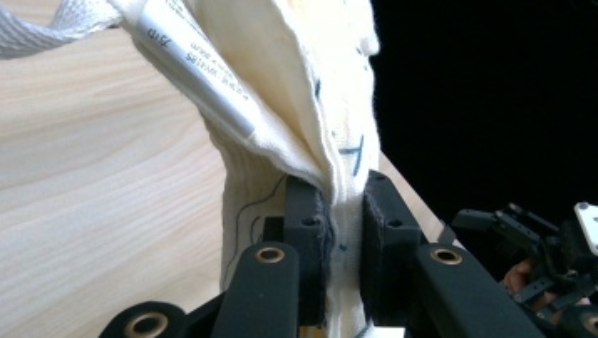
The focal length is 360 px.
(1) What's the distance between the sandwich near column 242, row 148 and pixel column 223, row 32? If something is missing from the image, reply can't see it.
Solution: can't see it
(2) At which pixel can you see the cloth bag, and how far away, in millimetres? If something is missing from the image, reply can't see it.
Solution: column 283, row 76, 90 mm
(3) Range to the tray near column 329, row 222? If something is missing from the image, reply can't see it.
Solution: can't see it
